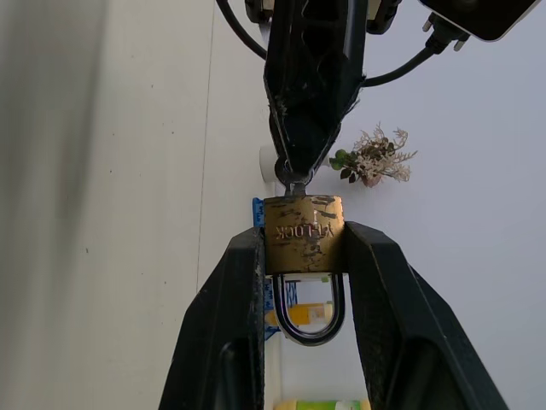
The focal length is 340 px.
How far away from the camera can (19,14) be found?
14.7 centimetres

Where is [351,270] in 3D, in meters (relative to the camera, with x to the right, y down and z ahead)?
(0.022, 0.018, 0.091)

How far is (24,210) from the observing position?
141 millimetres

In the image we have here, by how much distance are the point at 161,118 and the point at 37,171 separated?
0.14 metres

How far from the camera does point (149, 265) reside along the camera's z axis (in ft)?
0.77

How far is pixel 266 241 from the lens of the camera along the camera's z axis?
0.10 meters

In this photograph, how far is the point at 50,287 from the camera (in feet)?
0.49

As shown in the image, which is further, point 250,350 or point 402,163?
point 402,163

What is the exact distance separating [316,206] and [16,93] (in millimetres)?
137

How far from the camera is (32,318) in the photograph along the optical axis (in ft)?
0.46

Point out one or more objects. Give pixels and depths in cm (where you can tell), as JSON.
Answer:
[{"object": "shackle", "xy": [309, 311]}, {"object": "brass padlock", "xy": [302, 234], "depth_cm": 9.6}]

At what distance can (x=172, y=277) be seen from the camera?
0.876 ft

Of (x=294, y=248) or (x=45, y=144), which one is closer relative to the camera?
(x=294, y=248)

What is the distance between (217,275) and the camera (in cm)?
7.5

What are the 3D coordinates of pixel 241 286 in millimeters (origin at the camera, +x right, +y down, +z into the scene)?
(-6, 17, 71)

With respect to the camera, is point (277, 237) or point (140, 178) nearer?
point (277, 237)

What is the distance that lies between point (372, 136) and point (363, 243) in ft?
2.27

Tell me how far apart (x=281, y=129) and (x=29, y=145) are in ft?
0.38
